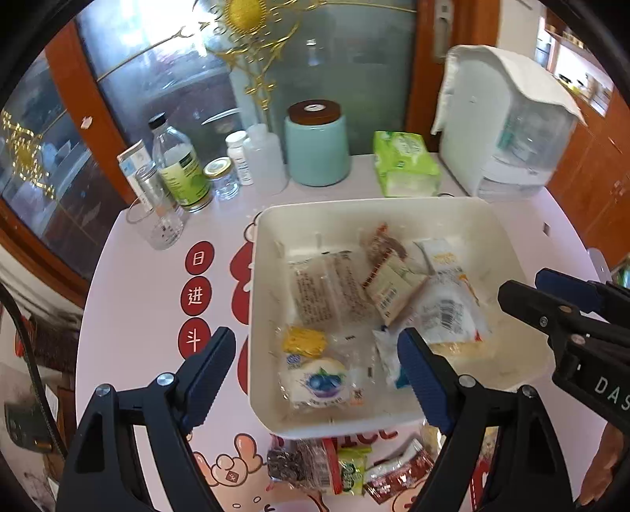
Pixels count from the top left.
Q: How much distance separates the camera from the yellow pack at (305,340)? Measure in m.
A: 0.24 meters.
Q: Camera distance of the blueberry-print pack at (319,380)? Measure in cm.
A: 22 centimeters.
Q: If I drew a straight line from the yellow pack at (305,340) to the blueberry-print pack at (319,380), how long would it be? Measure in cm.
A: 4 centimeters.
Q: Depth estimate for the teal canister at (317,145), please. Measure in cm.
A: 34 centimeters.
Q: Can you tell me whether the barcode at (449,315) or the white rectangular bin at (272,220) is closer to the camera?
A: The barcode.
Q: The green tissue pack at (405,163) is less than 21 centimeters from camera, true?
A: No.
